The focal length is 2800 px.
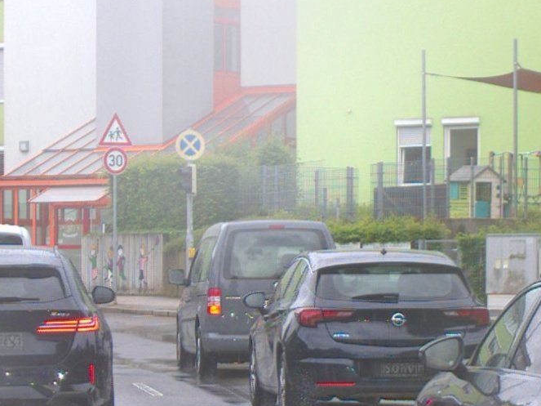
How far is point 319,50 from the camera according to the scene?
3115 inches

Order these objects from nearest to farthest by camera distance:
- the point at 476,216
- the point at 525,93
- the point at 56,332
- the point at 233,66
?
1. the point at 56,332
2. the point at 476,216
3. the point at 525,93
4. the point at 233,66

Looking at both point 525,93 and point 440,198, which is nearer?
point 440,198

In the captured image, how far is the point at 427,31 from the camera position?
74076 mm

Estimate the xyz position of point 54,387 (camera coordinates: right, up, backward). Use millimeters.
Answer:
(-1618, -1371, -20875)

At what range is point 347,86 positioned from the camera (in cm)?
7540

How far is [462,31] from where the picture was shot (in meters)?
73.5

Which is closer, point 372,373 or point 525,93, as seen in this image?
point 372,373

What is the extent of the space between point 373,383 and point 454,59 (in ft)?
170

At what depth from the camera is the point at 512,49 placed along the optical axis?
72712 mm

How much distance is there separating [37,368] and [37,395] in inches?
8.1

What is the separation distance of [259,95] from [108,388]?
58.6 meters

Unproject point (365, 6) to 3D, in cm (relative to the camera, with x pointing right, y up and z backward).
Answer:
(251, 521, -7520)

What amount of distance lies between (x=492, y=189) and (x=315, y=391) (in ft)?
129

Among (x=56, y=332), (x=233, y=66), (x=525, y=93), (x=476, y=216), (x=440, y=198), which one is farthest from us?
(x=233, y=66)

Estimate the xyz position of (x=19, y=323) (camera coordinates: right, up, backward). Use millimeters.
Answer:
(-1874, -888, -20815)

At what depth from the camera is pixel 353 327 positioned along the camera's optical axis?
73.3 ft

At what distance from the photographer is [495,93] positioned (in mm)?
73035

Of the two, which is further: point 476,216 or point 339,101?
point 339,101

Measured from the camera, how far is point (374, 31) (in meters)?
74.9

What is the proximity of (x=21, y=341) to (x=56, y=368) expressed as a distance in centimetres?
34

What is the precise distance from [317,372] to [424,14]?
52240mm

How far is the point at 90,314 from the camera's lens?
68.5 feet
